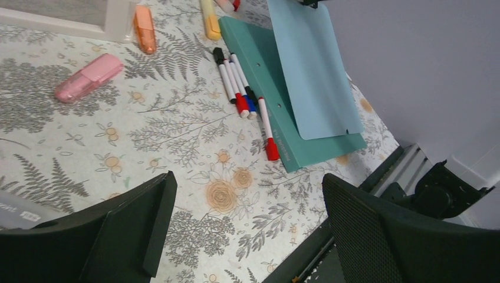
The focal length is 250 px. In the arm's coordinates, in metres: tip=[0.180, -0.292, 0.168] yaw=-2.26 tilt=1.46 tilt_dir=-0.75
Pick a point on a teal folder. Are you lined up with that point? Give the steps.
Teal folder: at (249, 39)
Going straight down, the gripper lands at: (173, 232)
Error right in the image ~ 0.075 m
Error up in the image ~ 0.354 m
Image right, in the arm's axes = (cos(yaw), sin(yaw)) = (cos(-2.26), sin(-2.26)) = (-0.636, -0.772)
Image up, in the arm's axes = (-sin(yaw), cos(yaw)) = (0.772, -0.636)
Move = error right * image right + error up * image up = 0.075 * (-0.636, -0.772) + 0.354 * (0.772, -0.636) = (0.226, -0.283) m
New position = tip + move = (0.180, -0.292) + (0.226, -0.283) = (0.406, -0.575) m
Distance to move = sqrt(0.226**2 + (-0.283)**2) = 0.362 m
Lined up (within 0.02 m)? 0.362 >= 0.02, so no
